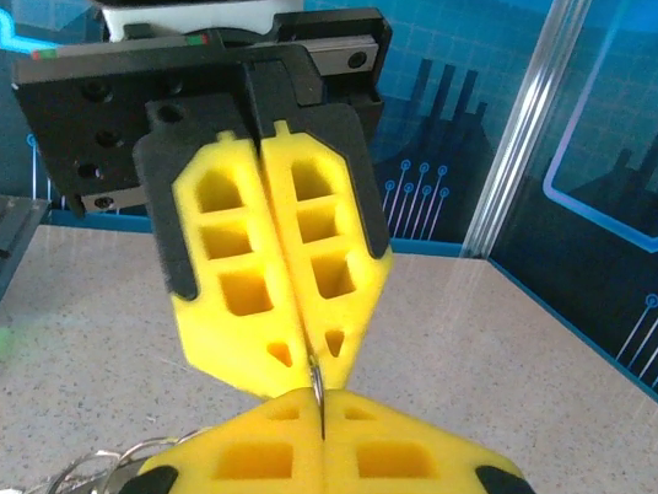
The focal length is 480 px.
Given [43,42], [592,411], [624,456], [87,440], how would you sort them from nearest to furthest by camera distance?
[87,440], [624,456], [592,411], [43,42]

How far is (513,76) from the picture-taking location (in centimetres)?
79.5

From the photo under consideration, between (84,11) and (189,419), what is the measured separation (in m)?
0.509

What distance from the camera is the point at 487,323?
0.650m

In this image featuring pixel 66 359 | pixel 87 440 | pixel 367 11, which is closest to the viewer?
pixel 367 11

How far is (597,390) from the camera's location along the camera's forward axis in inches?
22.18

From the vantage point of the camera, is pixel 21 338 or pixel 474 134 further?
pixel 474 134

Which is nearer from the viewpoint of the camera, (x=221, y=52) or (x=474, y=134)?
(x=221, y=52)

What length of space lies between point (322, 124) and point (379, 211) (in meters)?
0.026

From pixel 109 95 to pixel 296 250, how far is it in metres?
0.059

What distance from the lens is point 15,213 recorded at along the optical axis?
609 millimetres

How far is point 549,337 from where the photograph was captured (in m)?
0.654

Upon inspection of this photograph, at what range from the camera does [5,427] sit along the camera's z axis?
0.336 m

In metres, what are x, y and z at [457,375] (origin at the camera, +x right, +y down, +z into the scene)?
(0.138, 0.138, 0.524)

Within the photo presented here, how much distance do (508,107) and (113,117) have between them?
0.815m

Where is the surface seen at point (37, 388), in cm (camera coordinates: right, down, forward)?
(-22.9, 11.2, 37.2)

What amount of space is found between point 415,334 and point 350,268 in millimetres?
487

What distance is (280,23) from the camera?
0.133 metres

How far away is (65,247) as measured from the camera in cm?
56.7

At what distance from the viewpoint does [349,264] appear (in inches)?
4.46

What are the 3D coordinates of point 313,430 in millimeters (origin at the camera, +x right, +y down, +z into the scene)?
(-2, 28, 74)

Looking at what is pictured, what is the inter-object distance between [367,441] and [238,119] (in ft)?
0.257

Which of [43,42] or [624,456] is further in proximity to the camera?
[43,42]
